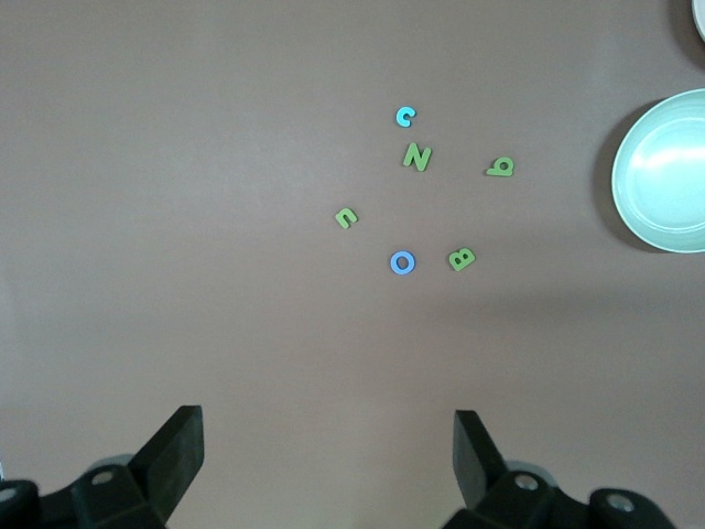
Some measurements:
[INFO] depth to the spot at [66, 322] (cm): 67
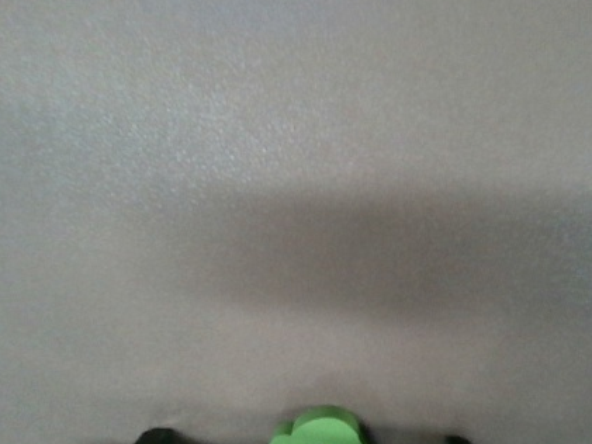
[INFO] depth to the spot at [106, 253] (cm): 15
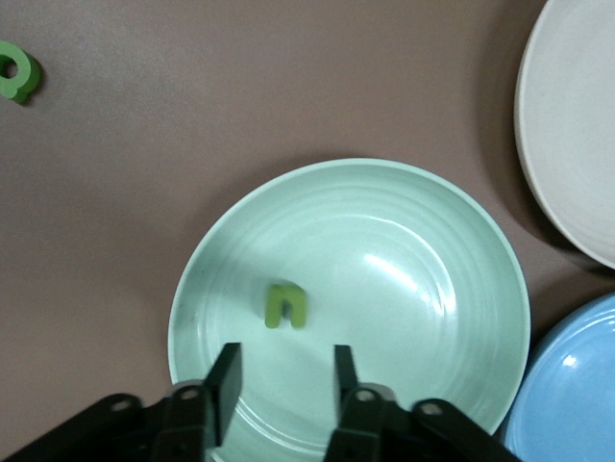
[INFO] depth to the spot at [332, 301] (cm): 22
